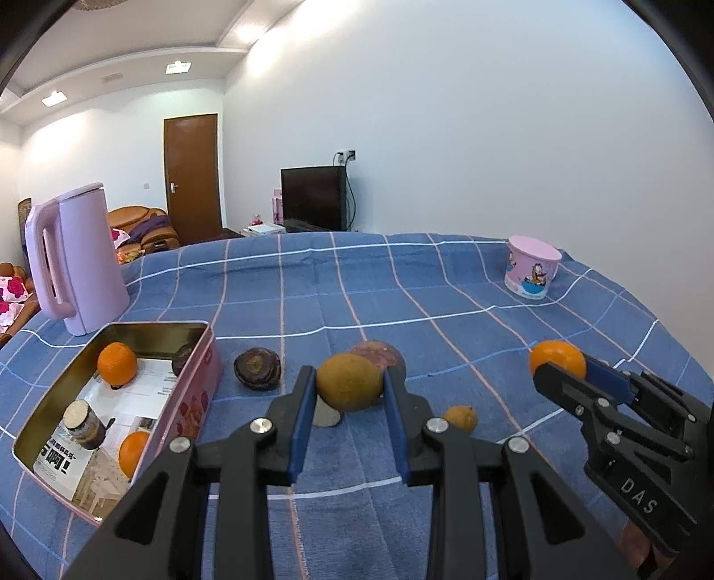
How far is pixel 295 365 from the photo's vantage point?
250 mm

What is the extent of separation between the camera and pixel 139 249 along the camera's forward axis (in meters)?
2.266

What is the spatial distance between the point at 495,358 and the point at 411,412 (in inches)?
8.36

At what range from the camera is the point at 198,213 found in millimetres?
3614

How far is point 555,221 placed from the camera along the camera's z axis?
0.839 metres

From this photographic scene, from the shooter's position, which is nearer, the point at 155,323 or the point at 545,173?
the point at 155,323

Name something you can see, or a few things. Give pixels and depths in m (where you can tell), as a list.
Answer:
- tall pink kettle (76, 259)
- round green-brown fruit (349, 382): 0.107 m
- small yellowish fruit (460, 417): 0.170 m
- open pink tin (197, 393): 0.179 m
- blue cloth (357, 290): 0.398 m
- dark wrinkled fruit (258, 368): 0.216 m

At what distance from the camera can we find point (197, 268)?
0.393 metres

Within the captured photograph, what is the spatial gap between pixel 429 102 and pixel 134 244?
3.161 meters

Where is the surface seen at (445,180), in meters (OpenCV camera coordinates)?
(0.473, -0.614, 1.185)

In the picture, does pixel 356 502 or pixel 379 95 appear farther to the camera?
pixel 379 95

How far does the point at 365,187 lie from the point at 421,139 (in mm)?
509

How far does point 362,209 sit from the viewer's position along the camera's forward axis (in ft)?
5.526

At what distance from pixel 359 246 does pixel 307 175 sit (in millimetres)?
1567

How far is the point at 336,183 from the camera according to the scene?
1.563m

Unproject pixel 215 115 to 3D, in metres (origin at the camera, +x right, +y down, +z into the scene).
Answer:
(-2.094, -2.975, 3.129)

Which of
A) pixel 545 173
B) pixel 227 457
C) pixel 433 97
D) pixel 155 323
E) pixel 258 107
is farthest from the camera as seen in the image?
pixel 258 107

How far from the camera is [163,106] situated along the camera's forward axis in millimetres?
2495
